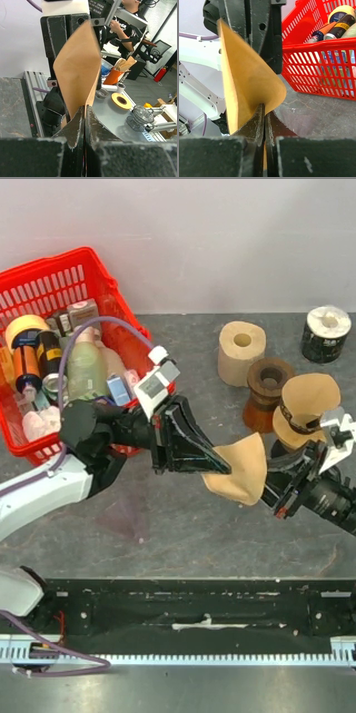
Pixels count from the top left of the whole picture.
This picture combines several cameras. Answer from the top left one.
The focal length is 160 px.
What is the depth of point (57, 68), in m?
0.134
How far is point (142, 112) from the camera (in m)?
0.736
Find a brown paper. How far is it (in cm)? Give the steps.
Pixel: (81, 70)
Endpoints: (56, 77), (100, 62)
Size in pixels = √((100 - 56)² + (77 - 62)²) = 46 px
True size ≈ 4.0 cm
Distance from the camera = focal length × true size / size in pixels = 160 × 4.0 / 46 = 13.9 cm
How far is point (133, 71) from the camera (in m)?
3.189
